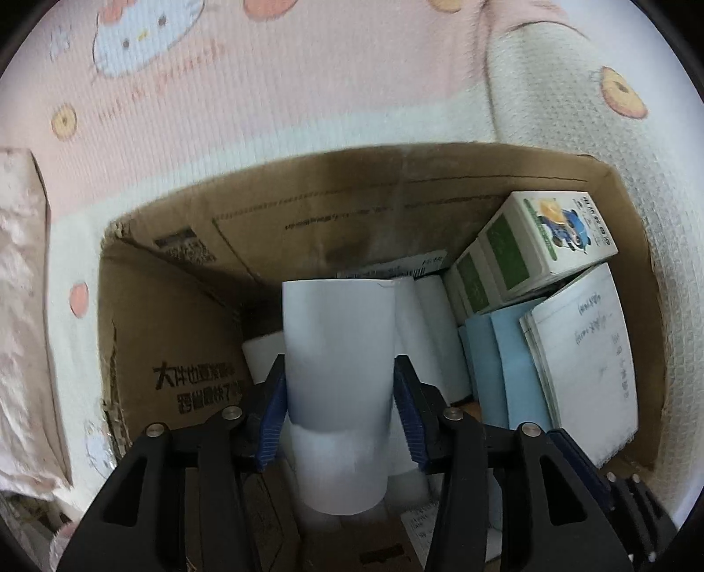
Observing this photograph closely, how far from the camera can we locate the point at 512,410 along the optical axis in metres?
0.122

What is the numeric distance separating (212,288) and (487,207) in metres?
0.167

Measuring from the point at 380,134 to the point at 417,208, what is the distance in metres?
0.234

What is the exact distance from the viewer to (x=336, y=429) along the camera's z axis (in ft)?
0.299

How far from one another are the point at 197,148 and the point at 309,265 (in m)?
0.283

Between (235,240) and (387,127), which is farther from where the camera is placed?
(387,127)

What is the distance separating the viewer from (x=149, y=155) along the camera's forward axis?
27.1cm

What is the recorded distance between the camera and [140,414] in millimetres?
72

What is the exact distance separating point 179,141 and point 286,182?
1.053 feet

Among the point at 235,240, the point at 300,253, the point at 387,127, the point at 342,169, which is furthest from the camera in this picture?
the point at 387,127

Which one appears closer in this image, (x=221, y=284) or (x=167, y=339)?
(x=167, y=339)

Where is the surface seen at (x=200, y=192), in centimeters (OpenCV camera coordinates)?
(-5.3, -3.6, 8.1)

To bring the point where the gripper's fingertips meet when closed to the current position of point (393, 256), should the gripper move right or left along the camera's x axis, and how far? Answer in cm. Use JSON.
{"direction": "right", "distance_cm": 2.8}

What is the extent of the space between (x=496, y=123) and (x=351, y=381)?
316 mm

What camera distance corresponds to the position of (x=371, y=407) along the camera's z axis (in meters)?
0.095

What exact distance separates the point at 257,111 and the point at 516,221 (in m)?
0.316

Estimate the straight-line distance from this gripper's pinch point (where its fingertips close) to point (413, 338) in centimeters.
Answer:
5.7

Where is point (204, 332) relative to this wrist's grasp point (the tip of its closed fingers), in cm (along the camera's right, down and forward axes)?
(-8.2, -1.2, 0.8)

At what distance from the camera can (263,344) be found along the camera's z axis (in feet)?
0.553

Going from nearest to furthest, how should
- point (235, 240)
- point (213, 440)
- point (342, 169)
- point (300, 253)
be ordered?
point (213, 440), point (342, 169), point (235, 240), point (300, 253)

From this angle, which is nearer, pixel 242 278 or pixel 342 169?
pixel 342 169

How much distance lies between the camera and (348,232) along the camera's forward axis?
0.130 meters

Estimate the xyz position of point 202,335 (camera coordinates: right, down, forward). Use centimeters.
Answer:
(-8.2, 2.4, 13.5)

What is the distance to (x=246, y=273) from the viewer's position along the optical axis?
143 mm

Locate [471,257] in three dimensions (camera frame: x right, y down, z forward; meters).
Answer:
(0.083, -0.024, 0.168)

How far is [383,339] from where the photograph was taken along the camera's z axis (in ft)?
0.336

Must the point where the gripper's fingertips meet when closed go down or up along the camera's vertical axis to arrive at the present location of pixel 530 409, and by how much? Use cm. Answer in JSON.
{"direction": "down", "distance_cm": 3.3}
